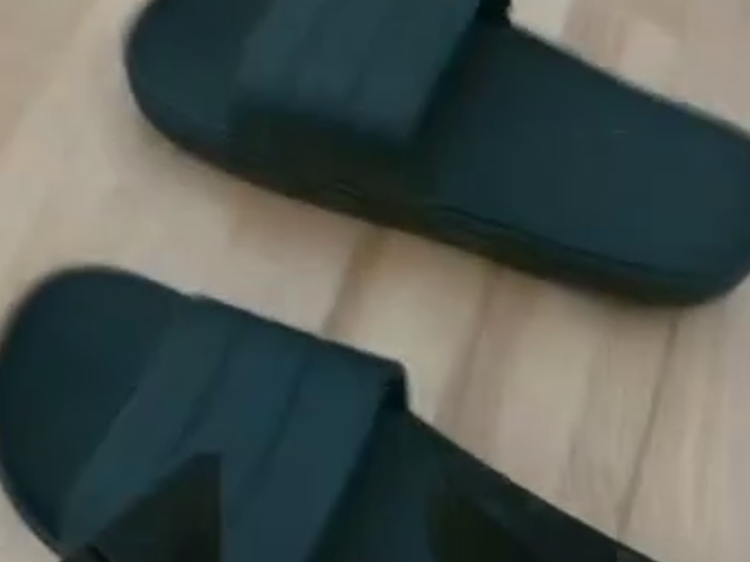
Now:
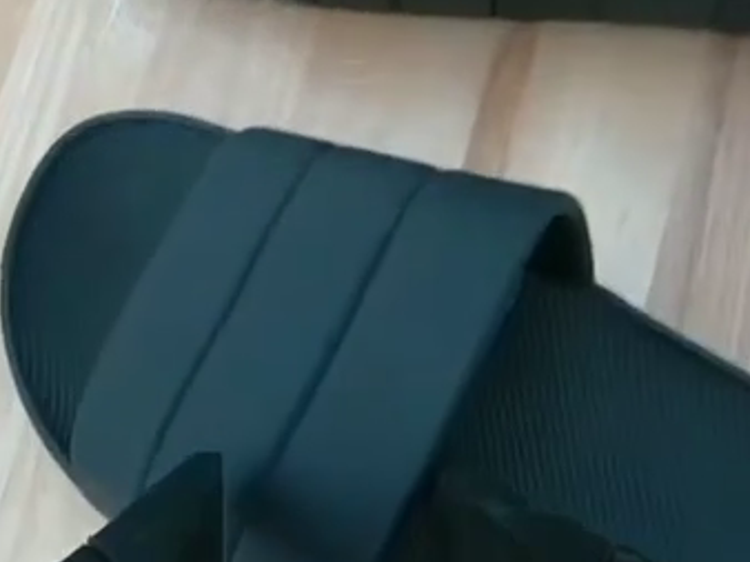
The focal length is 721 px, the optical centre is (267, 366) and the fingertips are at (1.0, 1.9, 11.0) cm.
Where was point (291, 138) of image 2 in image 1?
[229, 309]
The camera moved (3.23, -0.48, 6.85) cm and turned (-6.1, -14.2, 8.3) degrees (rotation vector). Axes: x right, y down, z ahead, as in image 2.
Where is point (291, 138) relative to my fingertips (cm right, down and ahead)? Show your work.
Match in image 1: (229, 309)
Lens distortion: small
With the camera's turn undone = (229, 309) rotated by (6.1, 14.2, -8.3) degrees = (396, 222)
Shift in x = 396 - 291 = 105 px
Pixels from centre = 396 - 267 = 129 px
Depth = (focal length × move right - pixels from centre × move ahead) / shift = (721 × 3.23 - 129 × 6.85) / 105 = (2328.83 - 883.65) / 105 = 1445.18 / 105 = 13.8 cm
Right of the camera = (x - centre x) × depth / focal length = (291 - 267) × 13.8 / 721 = 0.5 cm
Down from the camera = (y - centre y) × depth / focal length = (138 - 366) × 13.8 / 721 = -4.4 cm
From the fingertips = (right, down, depth) - fingertips = (0.5, -4.4, 13.8) - (1.0, 1.9, 11.0) = (-0.5, -6.3, 2.8) cm
Between the fingers? no
